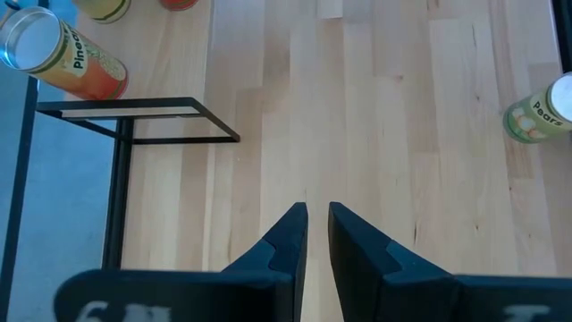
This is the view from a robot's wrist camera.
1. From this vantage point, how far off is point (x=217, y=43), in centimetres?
About 53.3 centimetres.
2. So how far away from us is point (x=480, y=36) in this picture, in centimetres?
About 46.8 centimetres.
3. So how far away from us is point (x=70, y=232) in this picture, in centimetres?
About 142.4 centimetres.
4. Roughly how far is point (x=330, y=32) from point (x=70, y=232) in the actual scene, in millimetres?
About 1584 millimetres.
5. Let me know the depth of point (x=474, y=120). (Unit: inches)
About 17.6 inches.
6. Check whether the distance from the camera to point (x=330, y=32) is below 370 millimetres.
Nope.
